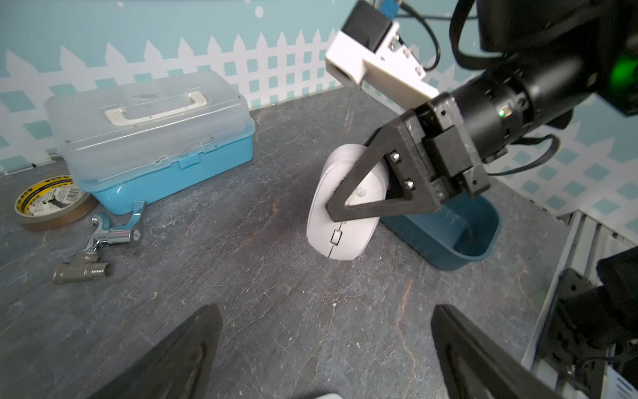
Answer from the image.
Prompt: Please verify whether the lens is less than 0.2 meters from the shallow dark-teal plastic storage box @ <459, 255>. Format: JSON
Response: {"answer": false}

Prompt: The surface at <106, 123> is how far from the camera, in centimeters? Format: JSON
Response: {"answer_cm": 30.2}

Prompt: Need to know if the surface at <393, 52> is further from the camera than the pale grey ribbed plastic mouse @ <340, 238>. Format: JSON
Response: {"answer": false}

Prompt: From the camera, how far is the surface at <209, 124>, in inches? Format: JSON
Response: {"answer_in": 14.5}

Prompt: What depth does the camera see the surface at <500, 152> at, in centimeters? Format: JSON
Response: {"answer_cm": 17.1}

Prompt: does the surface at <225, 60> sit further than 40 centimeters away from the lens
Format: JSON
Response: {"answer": true}

